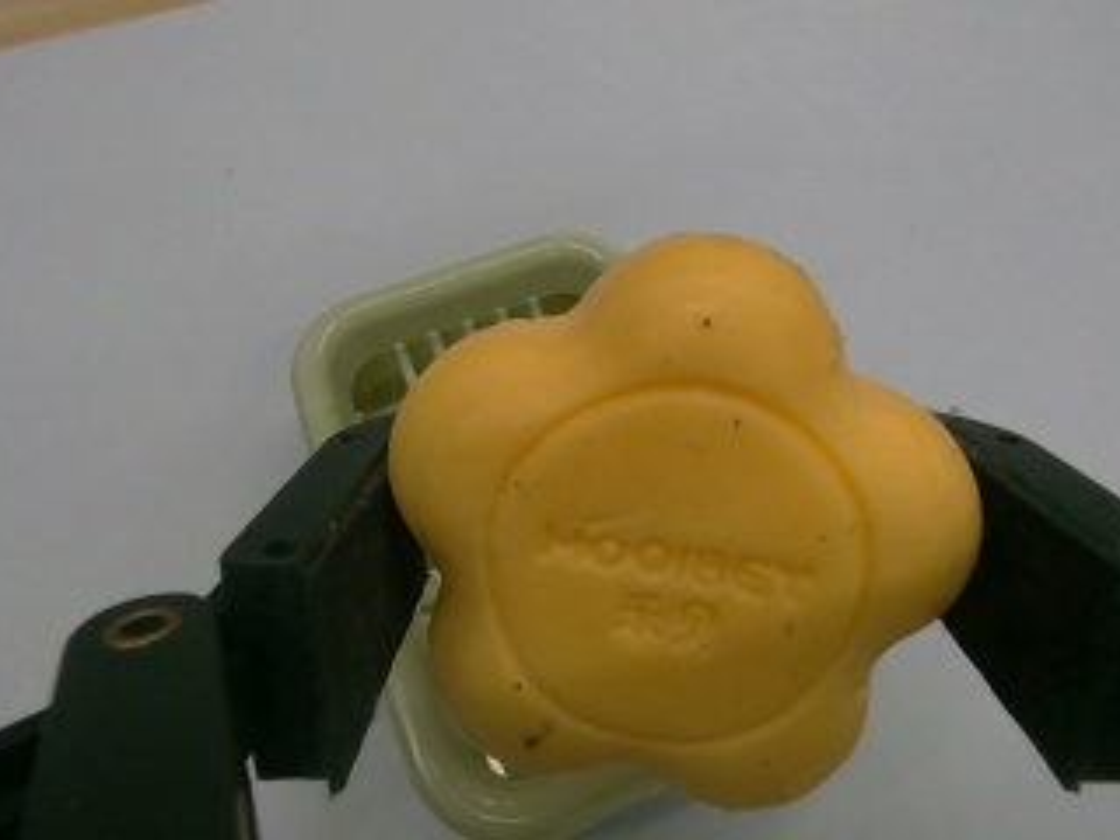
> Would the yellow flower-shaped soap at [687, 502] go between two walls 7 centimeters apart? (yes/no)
Yes
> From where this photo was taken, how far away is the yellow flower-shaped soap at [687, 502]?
It's roughly 7.0 centimeters from the lens.
